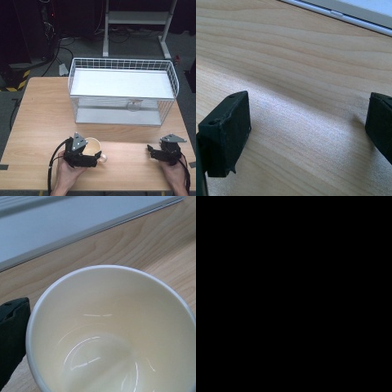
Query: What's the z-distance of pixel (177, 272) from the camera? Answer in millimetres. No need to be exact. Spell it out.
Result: two hundred forty millimetres
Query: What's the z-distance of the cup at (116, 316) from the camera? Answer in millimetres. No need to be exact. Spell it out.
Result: one hundred twenty-five millimetres
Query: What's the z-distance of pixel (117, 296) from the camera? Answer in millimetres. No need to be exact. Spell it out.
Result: one hundred fifteen millimetres
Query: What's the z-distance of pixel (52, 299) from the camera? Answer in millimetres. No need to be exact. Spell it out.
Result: ninety-four millimetres
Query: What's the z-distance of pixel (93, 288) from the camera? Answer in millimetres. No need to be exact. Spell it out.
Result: one hundred nine millimetres
